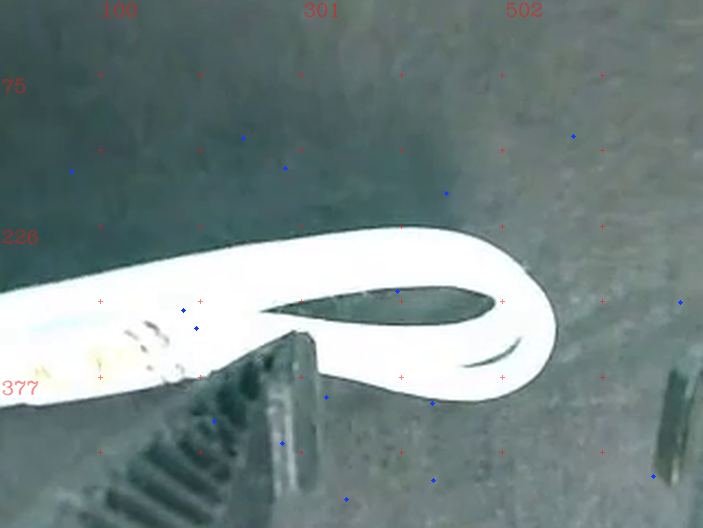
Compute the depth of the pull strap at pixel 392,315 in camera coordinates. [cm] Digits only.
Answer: 16.2
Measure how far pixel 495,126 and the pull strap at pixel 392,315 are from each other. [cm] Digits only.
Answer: 3.5
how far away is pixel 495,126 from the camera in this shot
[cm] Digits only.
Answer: 16.1
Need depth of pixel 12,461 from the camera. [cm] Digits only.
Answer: 16.6
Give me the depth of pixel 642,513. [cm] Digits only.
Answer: 17.3
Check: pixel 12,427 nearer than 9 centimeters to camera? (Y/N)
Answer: N.
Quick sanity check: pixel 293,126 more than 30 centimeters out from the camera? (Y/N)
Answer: N.
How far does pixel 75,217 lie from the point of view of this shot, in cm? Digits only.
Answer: 16.0
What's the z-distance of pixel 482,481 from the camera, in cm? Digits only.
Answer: 17.0
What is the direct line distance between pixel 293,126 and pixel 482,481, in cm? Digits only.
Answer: 6.8
